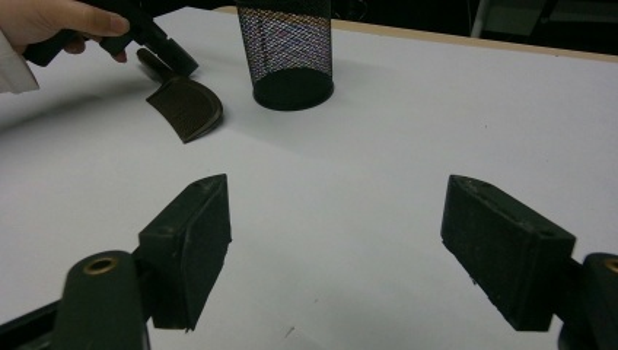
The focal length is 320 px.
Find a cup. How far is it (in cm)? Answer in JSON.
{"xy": [284, 25], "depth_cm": 24.8}
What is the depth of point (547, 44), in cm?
86.2
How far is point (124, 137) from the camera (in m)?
0.286
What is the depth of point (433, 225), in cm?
19.3
